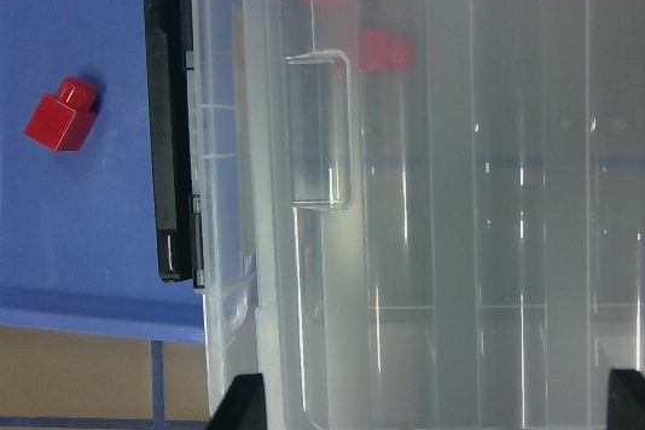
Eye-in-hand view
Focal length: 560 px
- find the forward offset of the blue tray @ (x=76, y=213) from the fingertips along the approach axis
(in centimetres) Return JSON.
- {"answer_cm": 32.2}
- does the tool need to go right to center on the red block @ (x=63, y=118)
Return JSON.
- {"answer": false}
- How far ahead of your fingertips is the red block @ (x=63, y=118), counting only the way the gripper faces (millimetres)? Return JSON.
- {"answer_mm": 295}
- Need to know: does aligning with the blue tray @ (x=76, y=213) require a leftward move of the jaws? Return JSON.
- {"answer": true}
